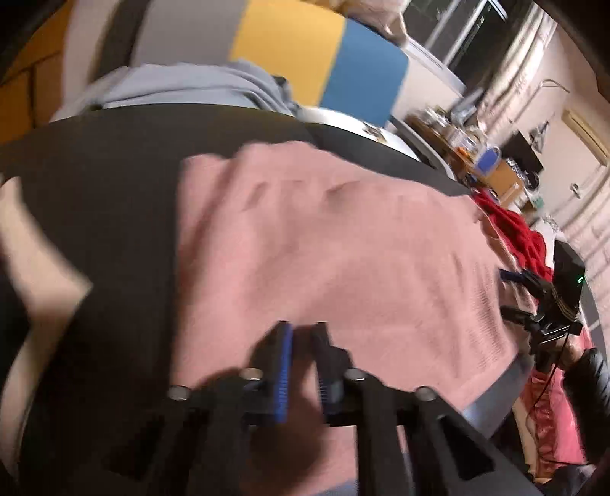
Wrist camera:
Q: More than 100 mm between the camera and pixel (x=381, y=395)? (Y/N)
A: N
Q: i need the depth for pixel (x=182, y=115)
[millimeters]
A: around 264 mm
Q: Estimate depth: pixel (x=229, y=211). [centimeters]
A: around 14.1 cm
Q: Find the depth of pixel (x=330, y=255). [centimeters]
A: around 15.0 cm
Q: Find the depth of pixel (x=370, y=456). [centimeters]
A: around 4.3 cm
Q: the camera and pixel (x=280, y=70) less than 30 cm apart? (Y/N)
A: N
